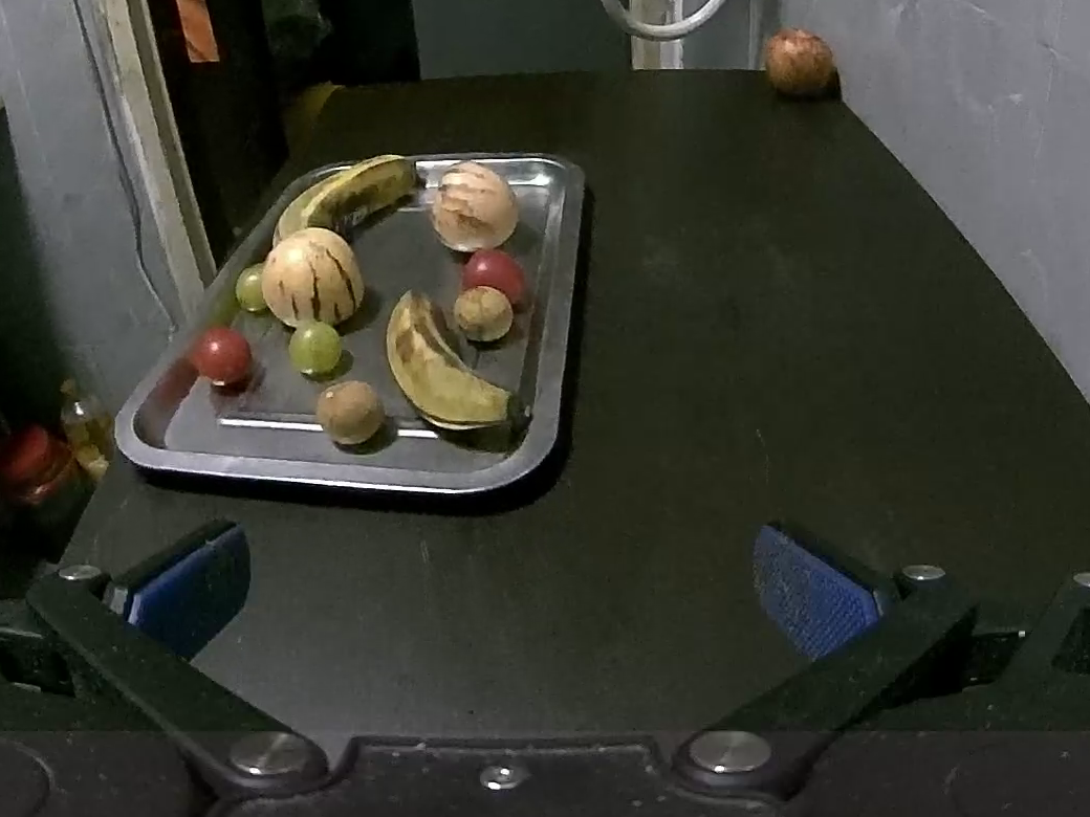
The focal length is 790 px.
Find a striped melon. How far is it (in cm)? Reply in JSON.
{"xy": [309, 281], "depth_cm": 38.8}
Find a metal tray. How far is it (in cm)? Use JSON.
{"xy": [257, 432], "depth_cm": 35.1}
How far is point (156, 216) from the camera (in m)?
1.11
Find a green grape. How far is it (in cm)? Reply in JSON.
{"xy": [314, 347], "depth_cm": 37.3}
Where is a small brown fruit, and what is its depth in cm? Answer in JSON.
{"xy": [798, 59], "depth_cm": 61.7}
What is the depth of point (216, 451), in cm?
34.2
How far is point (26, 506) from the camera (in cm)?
113.1
